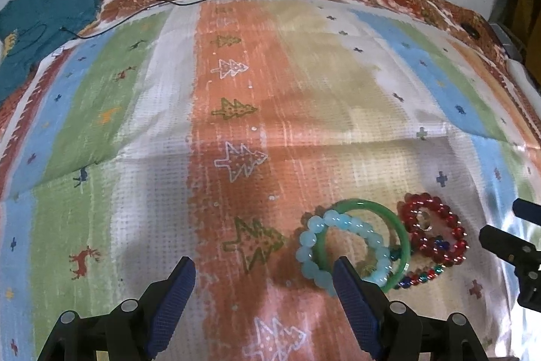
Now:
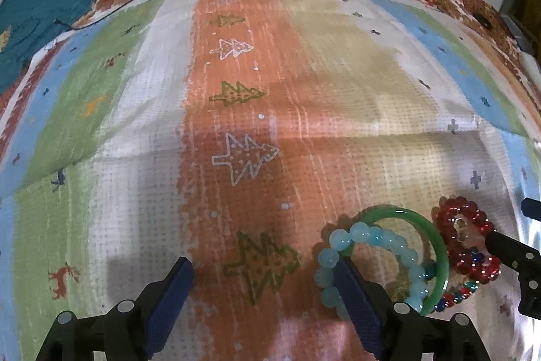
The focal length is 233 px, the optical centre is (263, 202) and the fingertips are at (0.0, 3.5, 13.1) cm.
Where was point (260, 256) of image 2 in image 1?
[252, 236]
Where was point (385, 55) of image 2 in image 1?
[364, 72]
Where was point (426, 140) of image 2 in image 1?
[392, 146]
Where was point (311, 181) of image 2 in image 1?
[292, 179]
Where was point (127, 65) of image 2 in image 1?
[137, 79]
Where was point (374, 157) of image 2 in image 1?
[345, 160]
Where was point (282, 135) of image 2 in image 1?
[271, 144]
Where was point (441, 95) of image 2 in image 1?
[414, 106]
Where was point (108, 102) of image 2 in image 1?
[123, 113]
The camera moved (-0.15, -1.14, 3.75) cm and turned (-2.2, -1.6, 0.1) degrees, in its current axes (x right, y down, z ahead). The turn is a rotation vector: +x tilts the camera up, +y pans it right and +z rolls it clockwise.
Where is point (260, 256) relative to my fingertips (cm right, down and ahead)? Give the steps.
In image 1: (252, 236)
Lens distortion: small
Without the rotation = (252, 236) rotated by (2.2, 1.6, -0.1) degrees = (259, 227)
Disparity in y = 227 - 256 = -29 px
Pixels from centre = 227 - 202 = 25 px
Depth = (focal length · move down - pixels from centre · move ahead) / disparity = (233 · (-1.14) - 25 · 3.75) / (-29) = (-265.62 - 93.75) / (-29) = -359.37 / (-29) = 12.4 cm
Right of the camera = (x - centre x) · depth / focal length = (260 - 263) · 12.4 / 233 = -0.2 cm
Down from the camera = (y - centre y) · depth / focal length = (256 - 202) · 12.4 / 233 = 2.9 cm
Offset = (right, down, depth) - fingertips = (-0.2, 2.9, 12.4) - (0.0, 3.5, 13.1) = (-0.2, -0.6, -0.7) cm
Between the fingers? yes
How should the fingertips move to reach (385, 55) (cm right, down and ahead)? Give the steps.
In image 1: (364, 72)
Lens distortion: too large to triangulate
Estimated depth ≈ 19.5 cm
Right of the camera ≈ 13.6 cm
Down from the camera ≈ -16.3 cm
Offset = (right, down, depth) - fingertips = (13.6, -16.3, 19.5) - (0.0, 3.5, 13.1) = (13.6, -19.8, 6.4) cm
Between the fingers? no
